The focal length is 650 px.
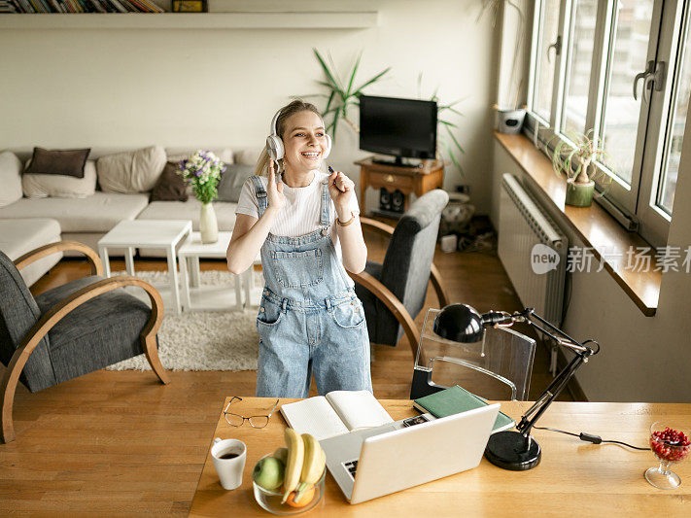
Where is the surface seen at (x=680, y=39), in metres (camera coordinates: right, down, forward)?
(1.32, -0.86, 2.53)

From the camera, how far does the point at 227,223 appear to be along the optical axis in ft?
15.9

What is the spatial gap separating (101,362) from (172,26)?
3332 mm

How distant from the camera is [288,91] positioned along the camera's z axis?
5694 millimetres

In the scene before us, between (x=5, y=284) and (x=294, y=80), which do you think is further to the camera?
(x=294, y=80)

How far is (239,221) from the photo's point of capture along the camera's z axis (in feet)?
6.35

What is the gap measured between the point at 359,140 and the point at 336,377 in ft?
12.4

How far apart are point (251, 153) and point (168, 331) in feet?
7.14

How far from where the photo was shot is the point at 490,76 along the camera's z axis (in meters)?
5.57

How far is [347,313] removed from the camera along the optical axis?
79.0 inches

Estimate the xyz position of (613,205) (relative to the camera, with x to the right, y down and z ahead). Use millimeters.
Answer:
(1286, -256, 3094)

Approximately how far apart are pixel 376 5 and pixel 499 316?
14.9 feet

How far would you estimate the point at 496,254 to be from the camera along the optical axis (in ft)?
16.7

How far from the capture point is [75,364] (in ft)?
9.74

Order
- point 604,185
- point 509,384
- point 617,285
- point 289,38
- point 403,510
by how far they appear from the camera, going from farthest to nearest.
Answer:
point 289,38
point 604,185
point 617,285
point 509,384
point 403,510

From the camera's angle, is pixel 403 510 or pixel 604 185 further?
pixel 604 185

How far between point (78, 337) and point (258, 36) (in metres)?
3.46

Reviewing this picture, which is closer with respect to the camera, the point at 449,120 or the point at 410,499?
the point at 410,499

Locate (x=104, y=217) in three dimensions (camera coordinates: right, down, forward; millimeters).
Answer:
(-1818, -315, 4941)

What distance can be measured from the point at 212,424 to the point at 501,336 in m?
1.54

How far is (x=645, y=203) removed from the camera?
109 inches

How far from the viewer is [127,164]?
5.47 metres

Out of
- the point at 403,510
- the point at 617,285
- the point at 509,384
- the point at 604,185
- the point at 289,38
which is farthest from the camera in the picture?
the point at 289,38
